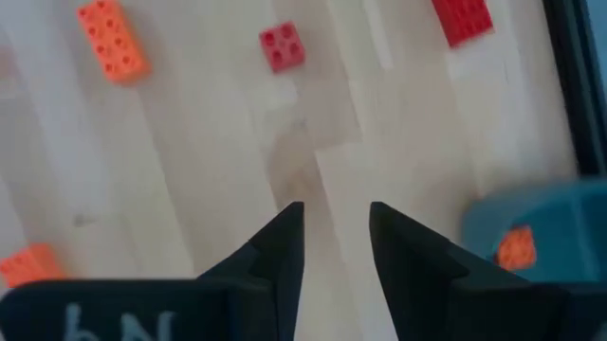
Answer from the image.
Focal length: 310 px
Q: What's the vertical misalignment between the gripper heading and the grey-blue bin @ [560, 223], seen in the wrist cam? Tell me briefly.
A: 98 millimetres down.
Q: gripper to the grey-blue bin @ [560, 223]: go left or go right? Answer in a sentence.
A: I'd say right.
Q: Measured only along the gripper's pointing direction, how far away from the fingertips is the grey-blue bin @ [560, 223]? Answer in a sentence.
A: It's 166 millimetres.
